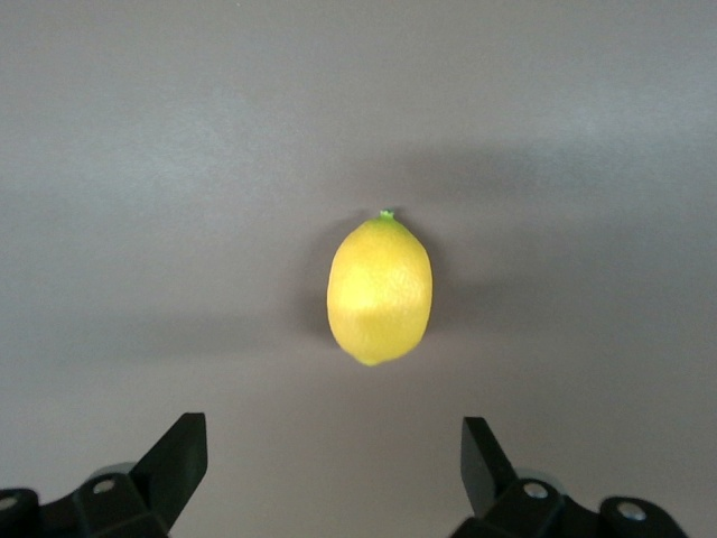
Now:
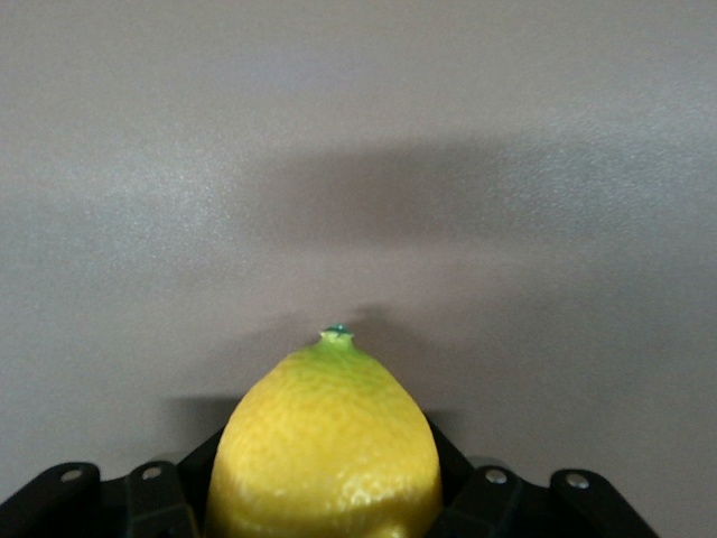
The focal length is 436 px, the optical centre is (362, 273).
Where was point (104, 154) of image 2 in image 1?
[276, 122]
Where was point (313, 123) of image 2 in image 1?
[381, 111]
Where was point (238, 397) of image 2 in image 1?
[334, 251]
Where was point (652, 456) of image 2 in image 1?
[548, 294]
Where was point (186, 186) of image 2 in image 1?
[316, 140]
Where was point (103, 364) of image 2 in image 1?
[266, 231]
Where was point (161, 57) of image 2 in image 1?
[308, 74]
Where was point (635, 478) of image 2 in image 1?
[538, 306]
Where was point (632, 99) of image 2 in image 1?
[542, 104]
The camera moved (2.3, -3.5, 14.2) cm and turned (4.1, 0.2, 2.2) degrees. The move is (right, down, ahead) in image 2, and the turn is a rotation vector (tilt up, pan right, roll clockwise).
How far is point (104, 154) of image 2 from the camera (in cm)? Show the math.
Match in image 1: (276, 122)
Lens distortion: small
With the camera's turn undone = (276, 122) rotated by (-4.1, -0.2, -2.2) degrees = (271, 159)
Parallax in x = 271 − 104 = 167 px
Pixels from centre = 271 − 362 = -91 px
Depth = (focal length × move right − pixels from centre × move ahead) ÷ parallax = (436 × 2.3 − (-91) × 14.2) ÷ 167 = (1002.8 − (-1292.2)) ÷ 167 = 2295 ÷ 167 = 13.7 cm
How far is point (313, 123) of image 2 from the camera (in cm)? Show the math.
Match in image 1: (381, 111)
Lens distortion: small
With the camera's turn undone = (381, 111) rotated by (-4.1, -0.2, -2.2) degrees = (374, 145)
Parallax in x = 374 − 313 = 61 px
Pixels from centre = 374 − 362 = 12 px
Depth = (focal length × move right − pixels from centre × move ahead) ÷ parallax = (436 × 2.3 − 12 × 14.2) ÷ 61 = (1002.8 − 170.4) ÷ 61 = 832.4 ÷ 61 = 13.6 cm
